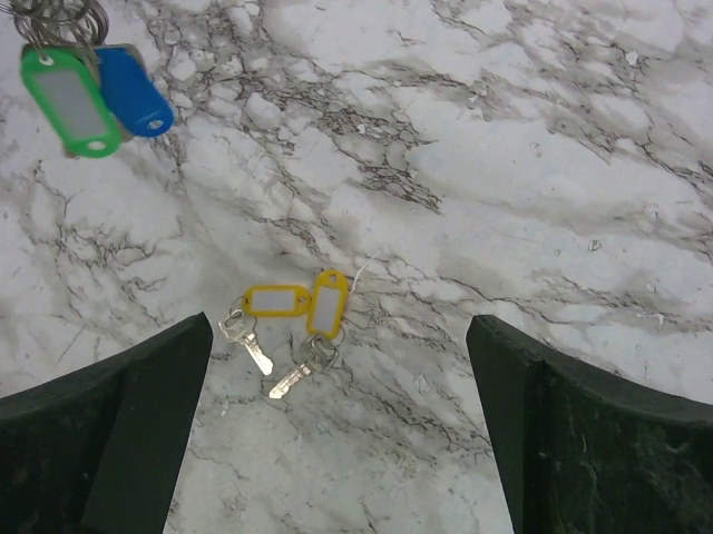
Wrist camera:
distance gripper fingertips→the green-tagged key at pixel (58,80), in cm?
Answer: 13.7 cm.
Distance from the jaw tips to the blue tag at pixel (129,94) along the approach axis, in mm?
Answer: 88 mm.
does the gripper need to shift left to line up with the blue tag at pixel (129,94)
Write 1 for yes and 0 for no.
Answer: 1
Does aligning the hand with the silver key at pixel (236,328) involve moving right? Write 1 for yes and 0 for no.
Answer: 0
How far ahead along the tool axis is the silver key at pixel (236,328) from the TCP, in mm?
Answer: 81 mm.
